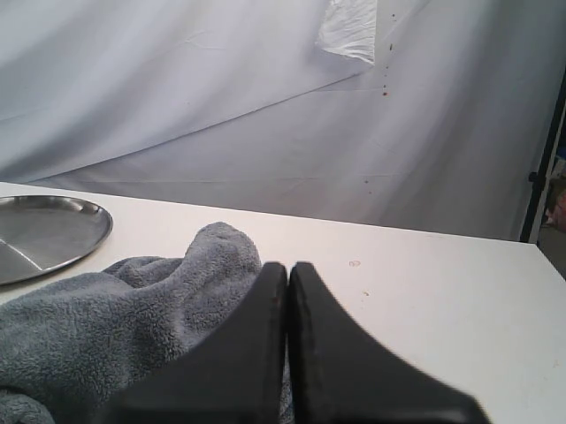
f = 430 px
> Guess how far the point at x=71, y=158 is from the lens.
around 1.26m
> How far is the point at x=58, y=130 from me, looking through this camera?
around 1.22m
> Please give distance of the point at x=554, y=31 from the point at x=71, y=158.
around 1.35m
> More than 0.8m between the camera and the point at x=454, y=171?
yes
> Between the point at x=454, y=171 and the point at x=58, y=130, how far is it?
around 1.12m
> Taking 0.2m as the threshold, is the point at x=34, y=336 beyond it from the camera?
yes
> Please tell me whether the point at x=322, y=185 or the point at x=312, y=310 is farther from the camera.
the point at x=322, y=185
> Quick one: depth of the point at x=554, y=31?
around 1.13m
